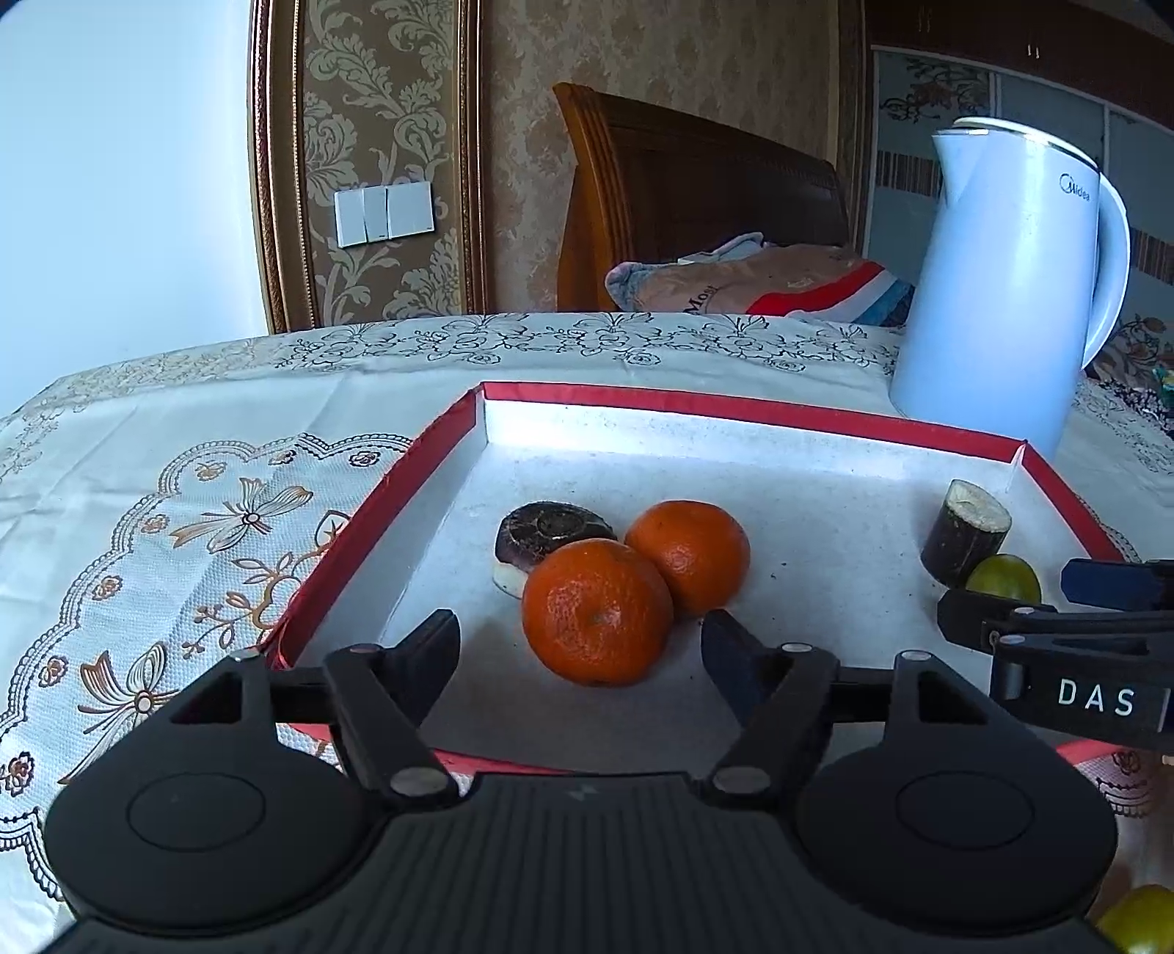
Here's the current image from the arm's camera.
For this image, determine the depth of the green fruit at <1000, 574>. In cm, please.
16.0 cm
How far is the green fruit at <1000, 574> from the orange at <596, 607> in cm?
15.3 cm
What's the straight distance from the wooden headboard at <666, 183> over to the patterned cloth at <173, 494> in cm?
122.7 cm
Can you tell how far the wooden headboard is from the camera in cm?
114.3 cm
Looking at this photo, what's the depth of the patterned cloth at <173, 494> in cm?
24.8 cm
